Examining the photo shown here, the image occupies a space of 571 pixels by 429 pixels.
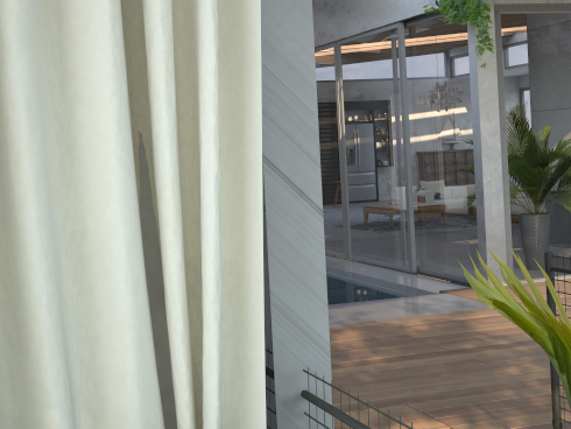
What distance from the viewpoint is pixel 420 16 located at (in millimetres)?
10822

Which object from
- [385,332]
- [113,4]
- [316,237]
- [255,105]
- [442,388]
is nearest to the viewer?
[113,4]

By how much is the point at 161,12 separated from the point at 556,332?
1.15 metres

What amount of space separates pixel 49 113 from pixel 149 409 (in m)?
0.63

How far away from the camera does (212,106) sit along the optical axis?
2085mm

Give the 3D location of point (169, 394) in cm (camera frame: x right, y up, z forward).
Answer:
(-25, -39, 226)

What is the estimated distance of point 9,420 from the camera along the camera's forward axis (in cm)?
204

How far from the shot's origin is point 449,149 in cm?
1051

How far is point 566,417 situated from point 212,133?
3662mm

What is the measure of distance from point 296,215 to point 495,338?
17.2 feet

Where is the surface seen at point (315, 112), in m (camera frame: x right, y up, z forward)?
(0.07, 0.23, 2.34)

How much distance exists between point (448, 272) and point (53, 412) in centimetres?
900

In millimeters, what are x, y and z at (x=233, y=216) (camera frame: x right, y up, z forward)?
(-112, -3, 2218)

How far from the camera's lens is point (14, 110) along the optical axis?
1.94m

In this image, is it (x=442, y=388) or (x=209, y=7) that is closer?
(x=209, y=7)

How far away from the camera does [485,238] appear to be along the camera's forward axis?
9.78m

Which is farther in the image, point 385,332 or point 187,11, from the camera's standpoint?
point 385,332

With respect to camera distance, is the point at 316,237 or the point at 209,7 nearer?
the point at 209,7

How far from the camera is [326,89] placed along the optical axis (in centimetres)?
1329

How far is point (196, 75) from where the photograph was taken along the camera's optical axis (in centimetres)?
214

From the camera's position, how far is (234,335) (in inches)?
88.0

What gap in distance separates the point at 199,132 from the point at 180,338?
0.43 meters

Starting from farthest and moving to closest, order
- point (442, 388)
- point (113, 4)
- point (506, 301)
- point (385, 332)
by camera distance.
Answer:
point (385, 332) > point (442, 388) > point (113, 4) > point (506, 301)
